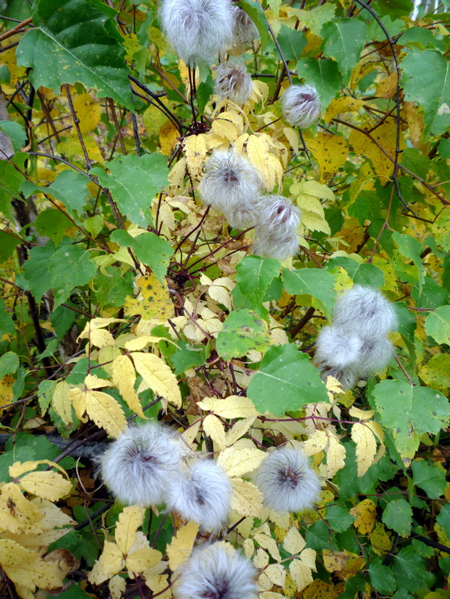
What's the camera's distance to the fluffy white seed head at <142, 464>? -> About 0.281 m
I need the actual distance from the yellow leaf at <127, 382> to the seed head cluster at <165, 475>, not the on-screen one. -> About 0.060 m
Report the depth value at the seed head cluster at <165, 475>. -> About 0.279 m
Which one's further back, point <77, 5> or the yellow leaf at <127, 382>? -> Point <77, 5>
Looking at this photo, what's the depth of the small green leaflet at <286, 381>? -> About 0.296 m
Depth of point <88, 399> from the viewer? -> About 0.283 m
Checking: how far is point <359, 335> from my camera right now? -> About 0.385 m
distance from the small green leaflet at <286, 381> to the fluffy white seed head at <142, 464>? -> About 0.100 m
